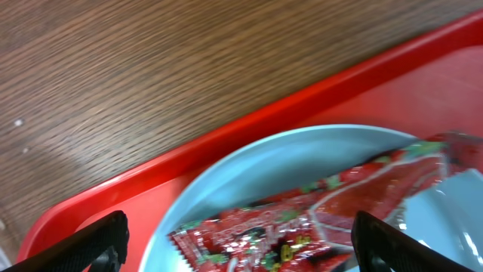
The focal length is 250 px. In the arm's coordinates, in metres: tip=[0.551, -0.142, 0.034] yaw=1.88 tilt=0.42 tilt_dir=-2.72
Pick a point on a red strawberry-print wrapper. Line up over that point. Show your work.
Red strawberry-print wrapper: at (282, 234)
Spot straight below the gripper: (242, 201)
Offset right in the picture: about 0.019 m
Offset up in the picture: about -0.015 m
Picture right, in the arm's axes = (cos(yaw), sin(yaw)) = (cos(1.88), sin(1.88)) = (-0.304, 0.953)
Picture up, in the arm's axes = (-sin(yaw), cos(yaw)) = (-0.953, -0.304)
Move = offset right * picture right + offset up * picture up = 0.019 * (-0.304, 0.953) + (-0.015) * (-0.953, -0.304) = (0.009, 0.023) m
New position = tip + move = (0.551, -0.142) + (0.009, 0.023) = (0.560, -0.119) m
Length of the move = sqrt(0.009^2 + 0.023^2) = 0.025 m
Lined up before moving (within 0.02 m)? 0.025 >= 0.02, so no
